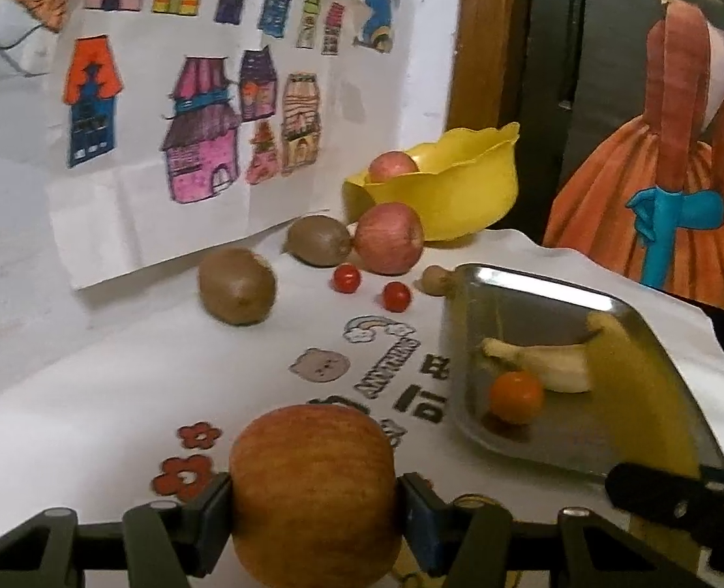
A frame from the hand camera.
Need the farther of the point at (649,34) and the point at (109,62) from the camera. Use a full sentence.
Out of the point at (649,34) and the point at (109,62), the one further from the camera is the point at (649,34).
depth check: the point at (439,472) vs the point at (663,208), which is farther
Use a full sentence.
Of the point at (439,472) and the point at (663,208), the more remote from the camera is the point at (663,208).
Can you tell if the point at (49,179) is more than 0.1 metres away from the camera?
yes
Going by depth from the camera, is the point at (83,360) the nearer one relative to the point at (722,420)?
yes
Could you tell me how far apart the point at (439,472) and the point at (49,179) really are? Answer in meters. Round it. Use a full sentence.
The distance separating the point at (439,472) and the point at (49,179) is roughly 0.27 metres.
